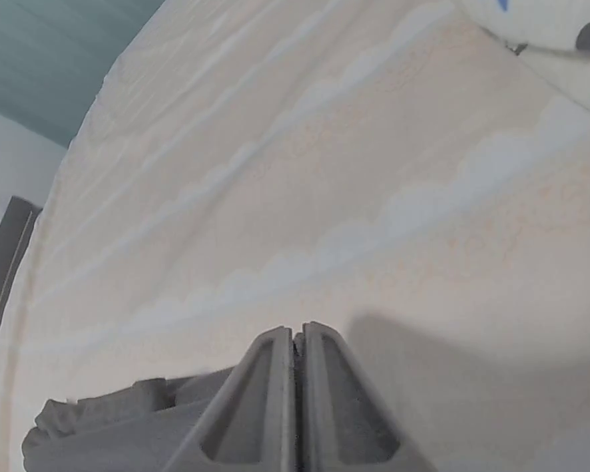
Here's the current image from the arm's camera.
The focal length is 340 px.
Operator: How much farther from the viewer is the spot at pixel <169, 339> than the spot at pixel <525, 78> (inches)?
Robot: Just about 3.6 inches.
Operator: What distance separates the spot at pixel <150, 217> from the camera (inches)?
Robot: Depth: 10.0 inches.
Operator: Q: distance between the spot at pixel <150, 217> and the spot at pixel <427, 226> (inches)?
Robot: The distance is about 8.4 inches.
Operator: The spot at pixel <302, 291> is it farther from camera than the spot at pixel <545, 4>? (yes/no)
Robot: Yes
Operator: What's the distance to the spot at pixel <110, 156> from the camera position (inches)?
Robot: Roughly 17.5 inches.
Operator: Depth estimate for the spot at pixel <427, 226>, please. I need it in inches.
Robot: The spot at pixel <427, 226> sits about 4.0 inches away.
